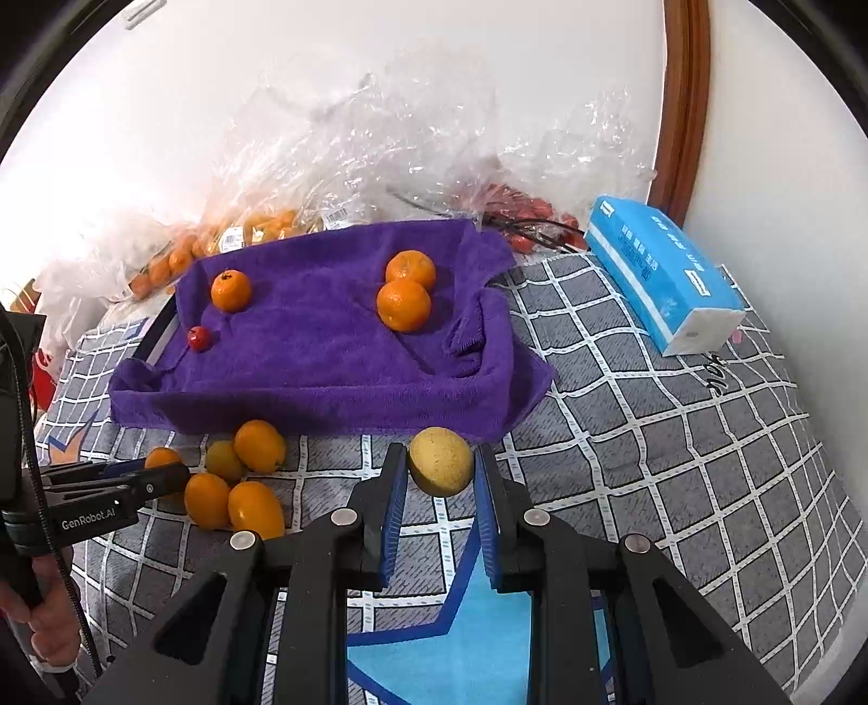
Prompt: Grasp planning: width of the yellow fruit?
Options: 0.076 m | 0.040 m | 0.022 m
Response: 0.022 m

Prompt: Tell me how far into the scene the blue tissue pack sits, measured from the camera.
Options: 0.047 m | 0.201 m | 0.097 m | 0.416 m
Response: 0.201 m

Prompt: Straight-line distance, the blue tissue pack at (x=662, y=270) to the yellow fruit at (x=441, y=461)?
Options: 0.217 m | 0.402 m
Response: 0.217 m

